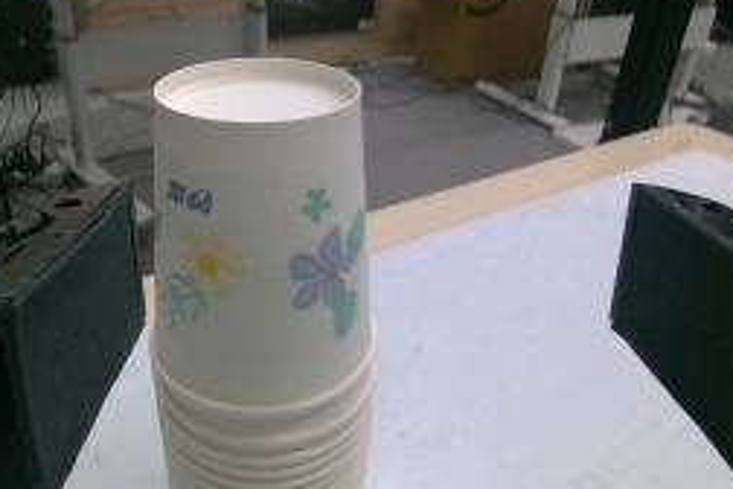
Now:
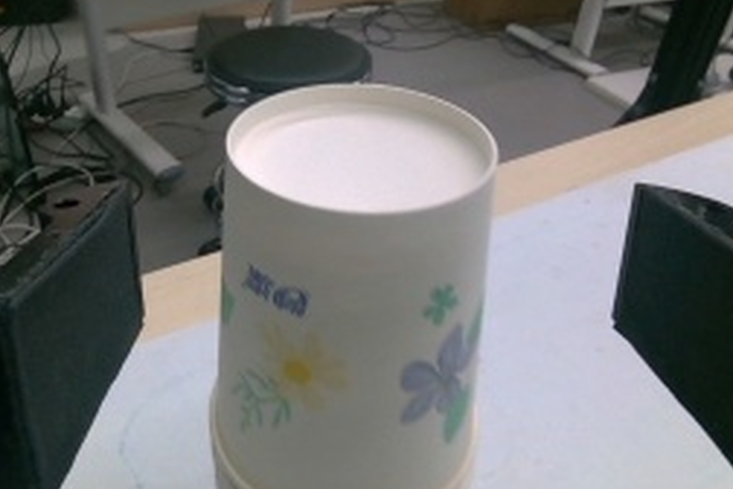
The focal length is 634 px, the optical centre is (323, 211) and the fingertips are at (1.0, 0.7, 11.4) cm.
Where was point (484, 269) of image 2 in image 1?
[357, 182]
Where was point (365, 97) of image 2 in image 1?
[272, 68]
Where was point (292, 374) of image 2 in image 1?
[204, 267]
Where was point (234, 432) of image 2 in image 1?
[165, 337]
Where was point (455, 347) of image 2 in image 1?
[334, 247]
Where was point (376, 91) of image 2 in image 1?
[281, 64]
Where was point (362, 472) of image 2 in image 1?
[265, 357]
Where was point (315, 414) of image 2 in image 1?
[224, 303]
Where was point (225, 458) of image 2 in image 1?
[160, 366]
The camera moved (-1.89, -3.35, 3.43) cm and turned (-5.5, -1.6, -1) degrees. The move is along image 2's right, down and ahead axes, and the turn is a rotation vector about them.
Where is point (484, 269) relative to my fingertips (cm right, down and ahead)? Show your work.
In image 1: (357, 182)
Lens distortion: small
Corrected for the turn = (357, 182) rotated by (5.5, 1.6, 1) degrees = (376, 121)
Parallax in y = 121 − 269 = -148 px
Pixels from centre = 121 − 211 = -90 px
Depth = (focal length × move down − pixels from centre × move ahead) ÷ parallax = (634 × (-3.35) − (-90) × 3.43) ÷ (-148) = (-2123.9 − (-308.7)) ÷ (-148) = -1815.2 ÷ (-148) = 12.3 cm
Right of the camera = (x − centre x) × depth ÷ focal length = (484 − 323) × 12.3 ÷ 634 = 3.1 cm
Down from the camera = (y − centre y) × depth ÷ focal length = (269 − 211) × 12.3 ÷ 634 = 1.1 cm
From the fingertips = (right, down, depth) − fingertips = (3.1, 1.1, 12.3) − (1.0, 0.7, 11.4) = (2.1, 0.4, 0.9) cm
Between the fingers? maybe
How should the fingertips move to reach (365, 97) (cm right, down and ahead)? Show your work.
In image 1: (272, 68)
Lens distortion: small
Corrected for the turn = (272, 68) rotated by (5.5, 1.6, 1) degrees = (292, 2)
Parallax in y = 2 − 97 = -95 px
Pixels from centre = 2 − 211 = -209 px
Depth = (focal length × move down − pixels from centre × move ahead) ÷ parallax = (634 × (-3.35) − (-209) × 3.43) ÷ (-95) = (-2123.9 − (-716.87)) ÷ (-95) = -1407.03 ÷ (-95) = 14.8 cm
Right of the camera = (x − centre x) × depth ÷ focal length = (365 − 323) × 14.8 ÷ 634 = 1.0 cm
Down from the camera = (y − centre y) × depth ÷ focal length = (97 − 211) × 14.8 ÷ 634 = -2.7 cm
From the fingertips = (right, down, depth) − fingertips = (1.0, -2.7, 14.8) − (1.0, 0.7, 11.4) = (0.0, -3.4, 3.4) cm
Between the fingers? no
